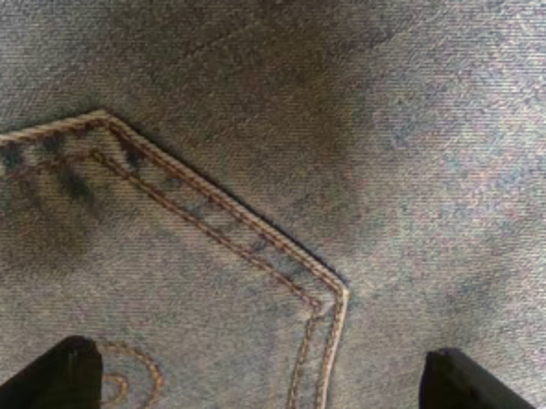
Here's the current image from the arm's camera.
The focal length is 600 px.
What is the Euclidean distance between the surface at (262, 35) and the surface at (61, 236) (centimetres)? Just about 6.3 centimetres.
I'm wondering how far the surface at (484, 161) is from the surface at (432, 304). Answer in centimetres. It comes to 3.5 centimetres.
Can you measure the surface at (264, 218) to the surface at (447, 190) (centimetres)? They're about 3.9 centimetres apart.
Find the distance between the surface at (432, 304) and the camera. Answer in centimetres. Close to 13.6 centimetres.
